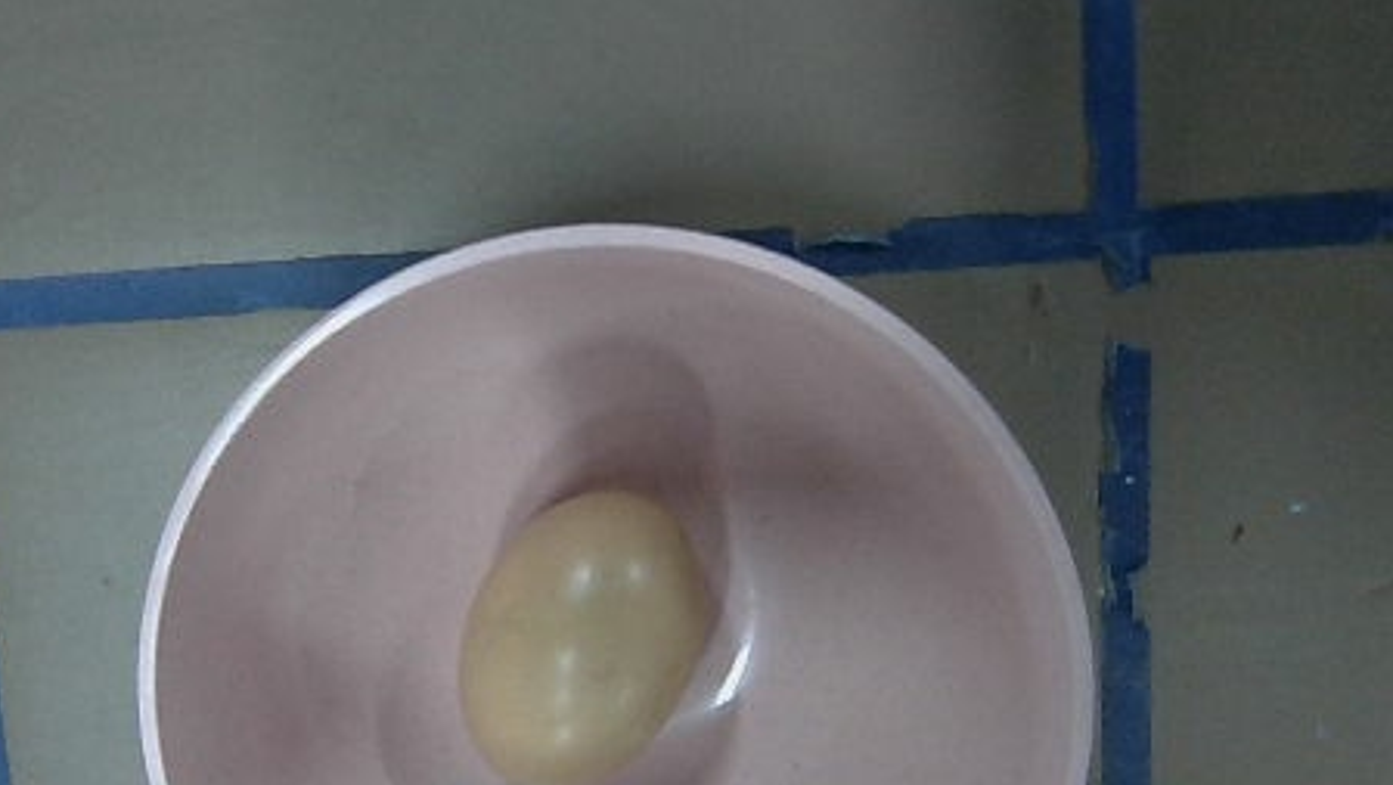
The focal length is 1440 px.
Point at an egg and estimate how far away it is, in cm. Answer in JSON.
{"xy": [594, 612], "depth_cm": 26.1}
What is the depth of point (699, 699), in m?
0.29
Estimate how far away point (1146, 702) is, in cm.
29.1
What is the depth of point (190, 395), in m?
0.29
